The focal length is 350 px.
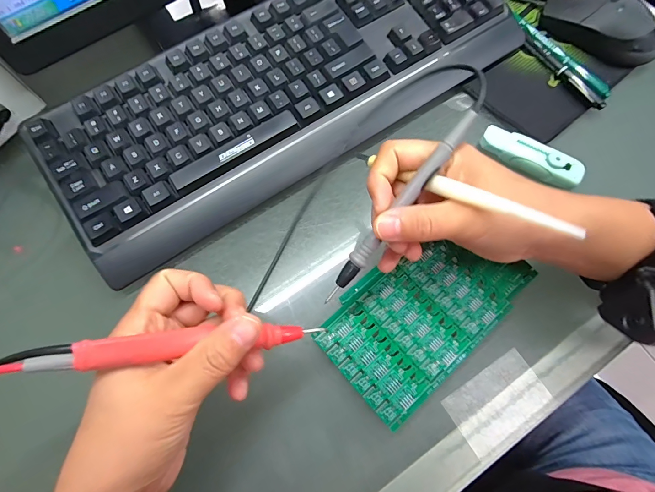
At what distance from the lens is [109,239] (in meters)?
0.270

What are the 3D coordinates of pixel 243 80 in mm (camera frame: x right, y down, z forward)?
(-72, -141, 303)

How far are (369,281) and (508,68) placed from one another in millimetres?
266

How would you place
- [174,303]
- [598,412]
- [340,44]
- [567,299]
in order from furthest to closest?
[598,412] > [340,44] > [567,299] > [174,303]

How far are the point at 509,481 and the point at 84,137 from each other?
49.9 centimetres

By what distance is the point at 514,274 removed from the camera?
0.924ft

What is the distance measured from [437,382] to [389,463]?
0.214ft

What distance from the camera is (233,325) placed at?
0.580 feet

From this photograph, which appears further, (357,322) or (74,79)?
(74,79)

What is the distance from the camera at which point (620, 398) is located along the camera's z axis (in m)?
0.571

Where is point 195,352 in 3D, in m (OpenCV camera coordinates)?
(-0.065, 0.052, 0.174)

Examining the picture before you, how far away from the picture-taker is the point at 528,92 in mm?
348

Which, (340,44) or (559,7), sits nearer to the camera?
(340,44)

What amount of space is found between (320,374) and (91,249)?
19.7 centimetres

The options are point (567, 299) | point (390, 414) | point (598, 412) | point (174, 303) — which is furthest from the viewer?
point (598, 412)

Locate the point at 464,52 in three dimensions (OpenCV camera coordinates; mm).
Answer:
(131, -184, 337)

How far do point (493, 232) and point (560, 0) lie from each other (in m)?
0.310

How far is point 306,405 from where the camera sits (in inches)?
10.24

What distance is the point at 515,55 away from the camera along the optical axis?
1.186 feet

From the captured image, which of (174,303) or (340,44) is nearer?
(174,303)

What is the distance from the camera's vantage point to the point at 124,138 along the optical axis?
0.285 metres

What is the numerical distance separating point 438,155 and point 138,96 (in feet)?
0.813

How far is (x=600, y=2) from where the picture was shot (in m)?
0.337
